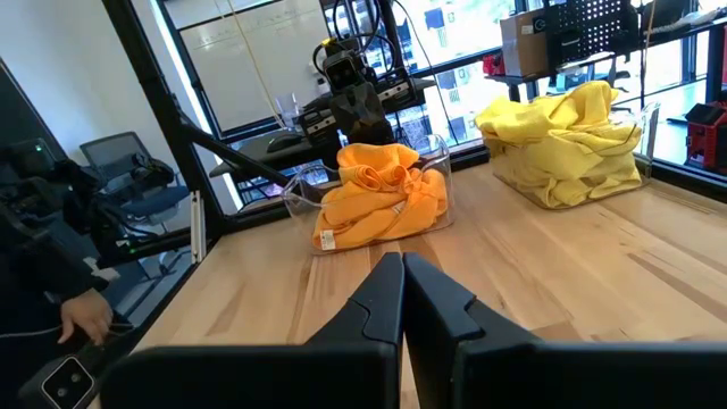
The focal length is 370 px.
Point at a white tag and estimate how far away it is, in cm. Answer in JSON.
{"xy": [326, 234], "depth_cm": 56.0}
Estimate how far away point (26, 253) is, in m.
0.60
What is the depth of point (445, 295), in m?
0.08
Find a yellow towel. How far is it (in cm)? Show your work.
Pixel: (561, 153)
Opposite edges: (552, 97), (572, 205)
Size in pixels = √((572 − 552)² + (205 − 97)²) = 110 px
Real size ≈ 15.0 cm
Distance = focal length × real size / size in pixels = 370 × 15.0 / 110 = 50.5 cm
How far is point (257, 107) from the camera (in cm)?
343.4
